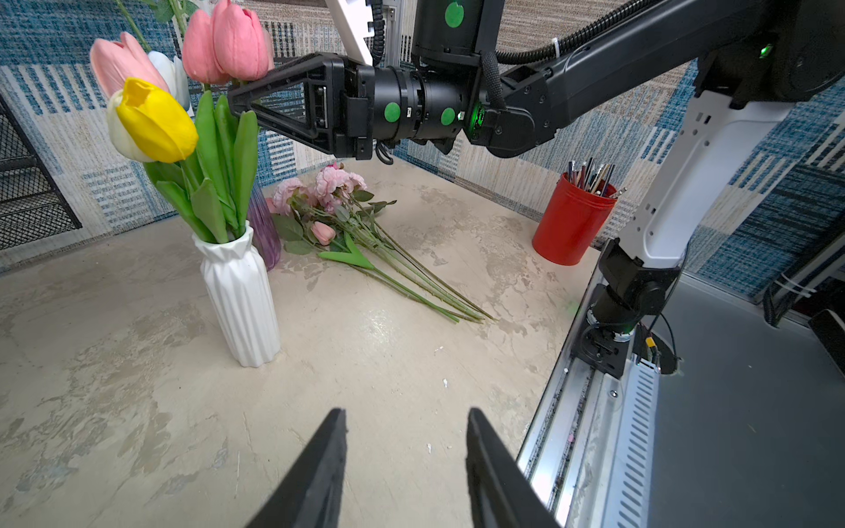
Q1. What's the planar correction from the current tool axis to the salmon-pink tulip @ (x=119, y=59)?
[1] left by 18.0 centimetres, then down by 10.7 centimetres
[2] right by 18.0 centimetres, then down by 10.7 centimetres
[3] right by 18.0 centimetres, then up by 10.7 centimetres
[4] left by 18.0 centimetres, then up by 10.7 centimetres
A1. [4]

Q2. The white ribbed vase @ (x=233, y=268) is on the left or the right of the end effector?
[1] left
[2] right
A2. [1]

Q3. Along the gripper's pointing direction, how far is the fingertip plane from the salmon-pink tulip @ (x=119, y=59)?
[1] 15.3 centimetres
[2] 25.8 centimetres
A3. [1]

